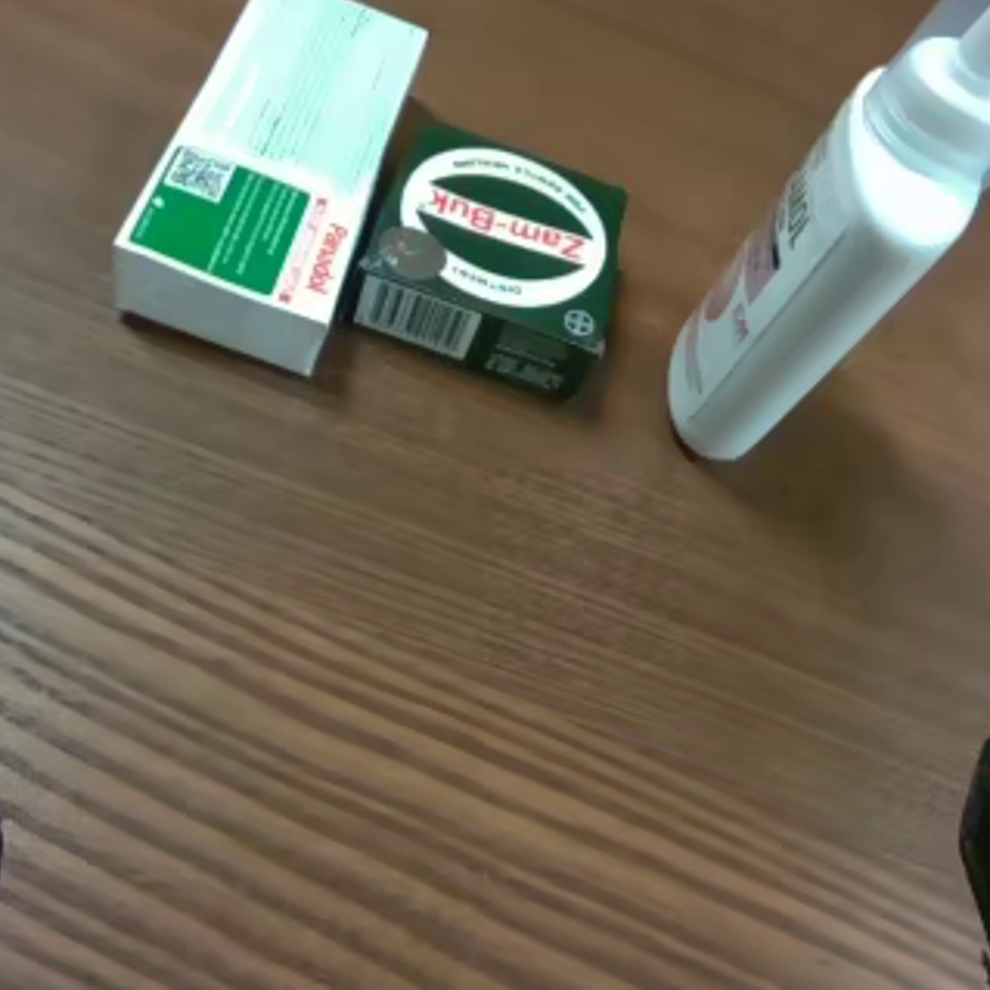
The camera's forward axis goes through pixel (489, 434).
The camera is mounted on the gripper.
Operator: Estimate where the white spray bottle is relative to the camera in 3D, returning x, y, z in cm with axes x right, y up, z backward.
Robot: [8.1, 5.0, -20.2]
